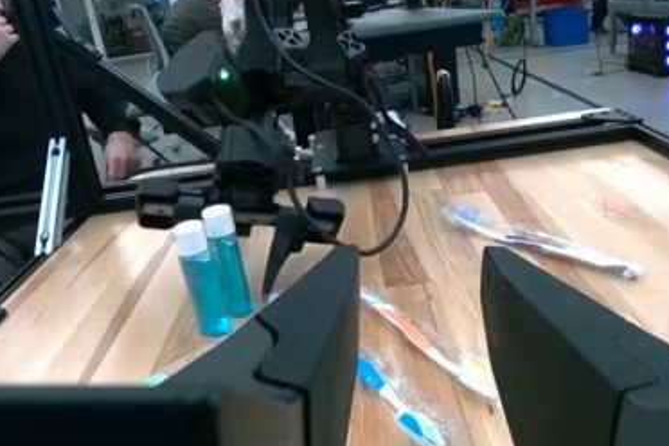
In image pixels, stepping by dx = x of the white-capped blue bottle at (198, 265) minus x of the toothbrush at (419, 427) moves you which way, left or right?

left

If you packed items into a bag while scanning the picture left to right, would the white cap at (214, 214) go in after the toothbrush at (419, 427)?

no

Is the left half of the image free of the white-capped blue bottle at (198, 265)?

no

To drag a selection box from the center of the white cap at (214, 214) to the center of the toothbrush at (419, 427) in top-origin pixel coordinates, would the y displacement be negative or positive?

positive

